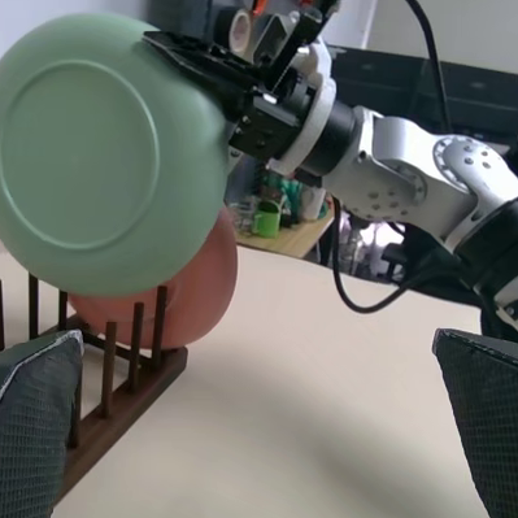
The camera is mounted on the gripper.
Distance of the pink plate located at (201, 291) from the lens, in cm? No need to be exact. approx. 41 cm
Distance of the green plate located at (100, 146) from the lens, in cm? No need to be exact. approx. 30 cm
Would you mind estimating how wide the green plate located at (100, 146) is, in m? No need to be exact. approx. 0.15 m
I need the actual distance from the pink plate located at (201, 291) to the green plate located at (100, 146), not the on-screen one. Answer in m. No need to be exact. approx. 0.15 m
